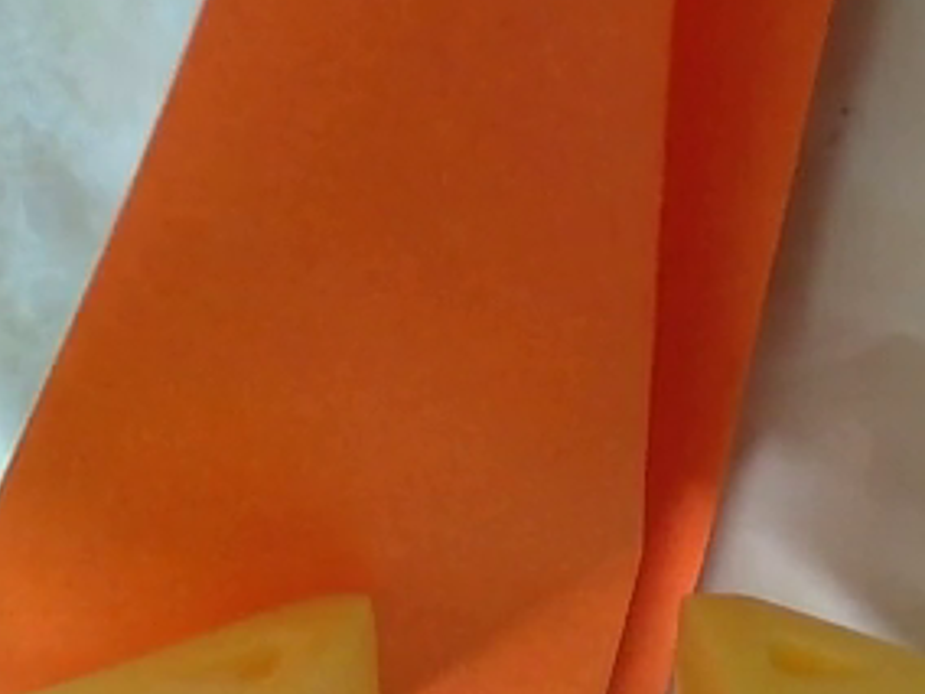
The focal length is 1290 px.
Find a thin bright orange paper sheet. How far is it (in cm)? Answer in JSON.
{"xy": [408, 343], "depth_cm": 8.8}
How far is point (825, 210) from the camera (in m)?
0.09
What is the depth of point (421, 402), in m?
0.09
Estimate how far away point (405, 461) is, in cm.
9.1
